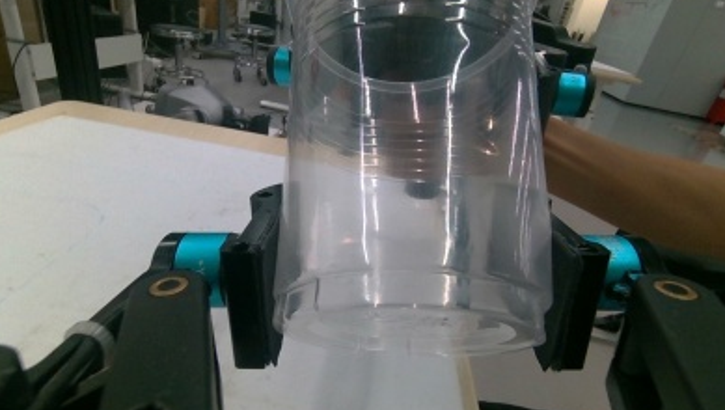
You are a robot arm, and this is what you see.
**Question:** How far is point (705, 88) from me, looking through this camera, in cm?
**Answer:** Approximately 464.9 cm.

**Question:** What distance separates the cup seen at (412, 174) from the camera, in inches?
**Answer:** Roughly 3.2 in.

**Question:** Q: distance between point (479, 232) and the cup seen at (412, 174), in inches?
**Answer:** roughly 0.7 in

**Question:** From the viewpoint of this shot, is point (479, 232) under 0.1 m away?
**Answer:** yes

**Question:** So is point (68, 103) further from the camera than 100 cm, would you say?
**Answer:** no

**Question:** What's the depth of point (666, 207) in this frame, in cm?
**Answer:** Roughly 33.2 cm from the viewpoint.

